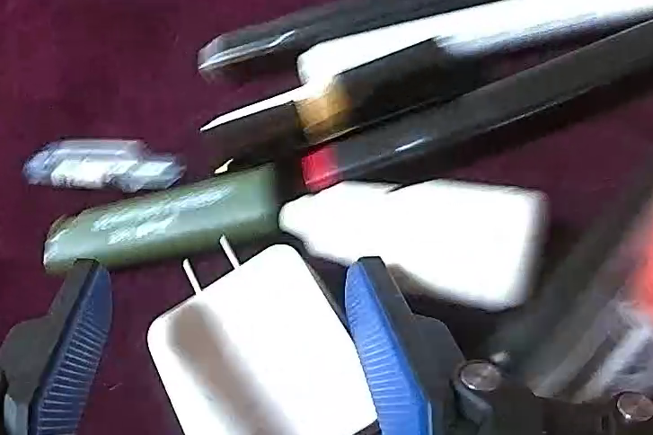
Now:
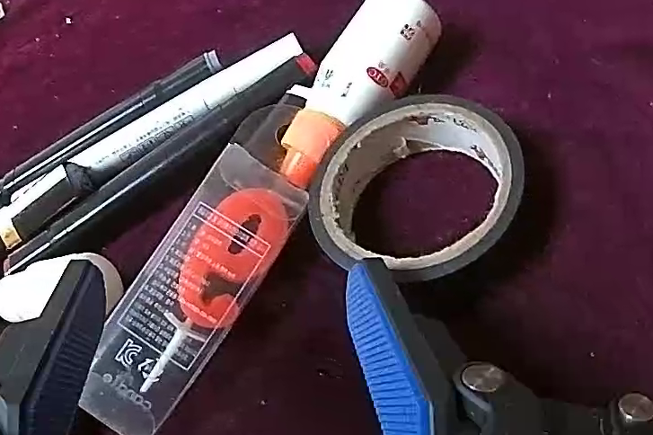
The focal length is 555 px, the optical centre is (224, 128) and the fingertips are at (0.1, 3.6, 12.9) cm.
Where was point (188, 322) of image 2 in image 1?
out of view
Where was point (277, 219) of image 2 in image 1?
out of view
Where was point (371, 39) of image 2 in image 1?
out of view
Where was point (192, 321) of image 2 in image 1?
out of view
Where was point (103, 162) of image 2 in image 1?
[467, 47]
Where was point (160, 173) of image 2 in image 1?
[576, 93]
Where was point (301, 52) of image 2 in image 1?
out of view
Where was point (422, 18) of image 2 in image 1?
out of view
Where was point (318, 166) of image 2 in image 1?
out of view
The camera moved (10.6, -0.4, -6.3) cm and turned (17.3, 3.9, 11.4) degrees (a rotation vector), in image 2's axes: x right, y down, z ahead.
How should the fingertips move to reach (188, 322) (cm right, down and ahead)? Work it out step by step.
Same point in image 1: out of view, so can't triangulate
Estimated depth ≈ 14.3 cm
Right of the camera ≈ -1.0 cm
Down from the camera ≈ 5.2 cm
Offset = (right, down, depth) - fingertips = (-1.0, 5.2, 14.3) - (0.1, 3.6, 12.9) = (-1.1, 1.6, 1.4) cm
If I closed now, would that point be between the fingertips? no
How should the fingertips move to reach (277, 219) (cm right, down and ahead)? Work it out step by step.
Same point in image 1: out of view, so can't triangulate
Estimated depth ≈ 15.1 cm
Right of the camera = (x - centre x) * depth / focal length = (277 - 224) * 15.1 / 555 = 1.4 cm
Down from the camera = (y - centre y) * depth / focal length = (219 - 128) * 15.1 / 555 = 2.5 cm
Offset = (right, down, depth) - fingertips = (1.4, 2.5, 15.1) - (0.1, 3.6, 12.9) = (1.3, -1.1, 2.2) cm
If I closed now, would that point be between the fingertips? no
